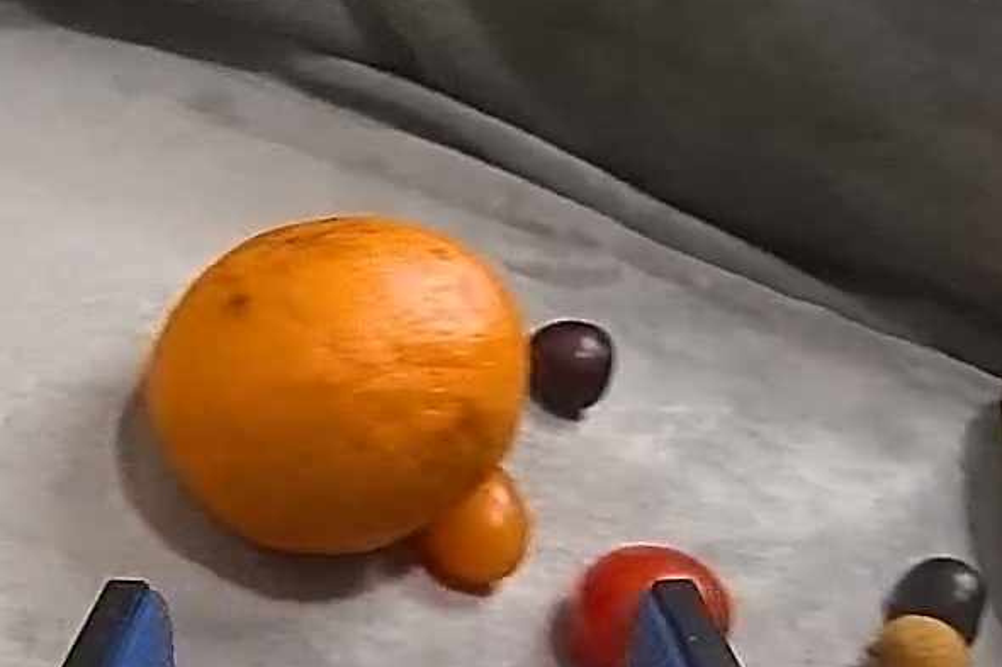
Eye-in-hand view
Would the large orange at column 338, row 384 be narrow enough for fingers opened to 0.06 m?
no
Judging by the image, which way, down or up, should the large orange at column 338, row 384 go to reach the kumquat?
down
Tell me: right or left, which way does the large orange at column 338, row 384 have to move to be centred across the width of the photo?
right
